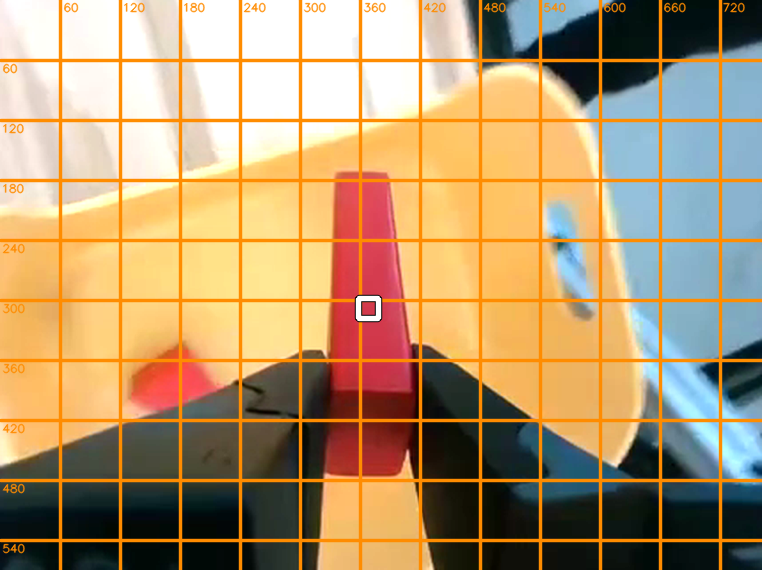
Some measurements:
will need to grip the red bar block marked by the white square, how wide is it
0.5 in
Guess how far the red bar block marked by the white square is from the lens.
4.1 in
